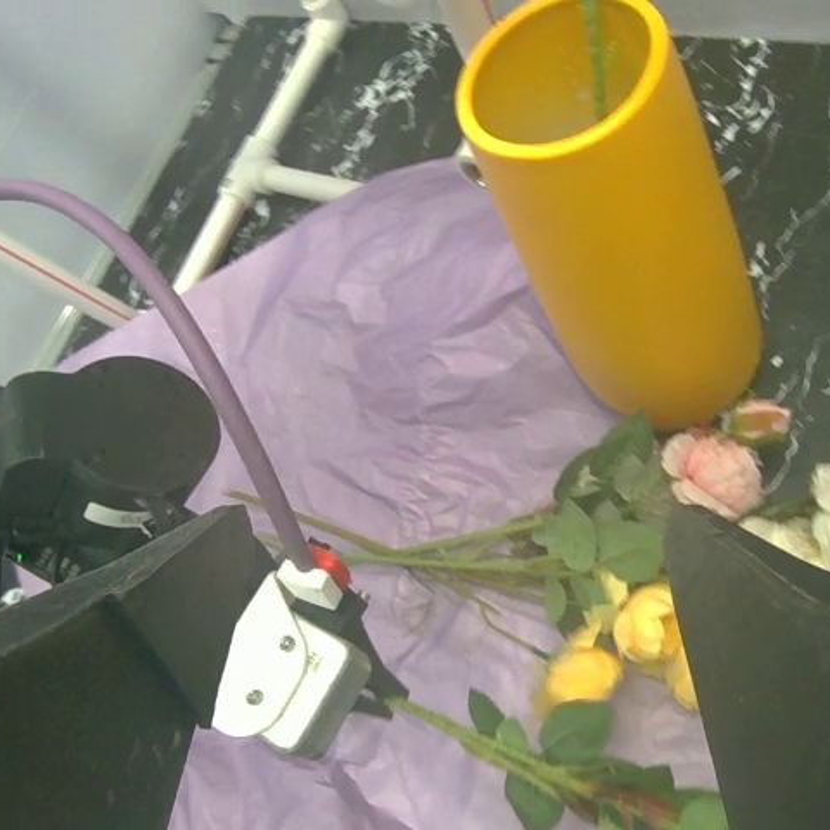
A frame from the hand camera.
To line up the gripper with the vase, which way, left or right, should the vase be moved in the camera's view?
left

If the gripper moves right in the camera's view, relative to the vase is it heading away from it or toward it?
toward it

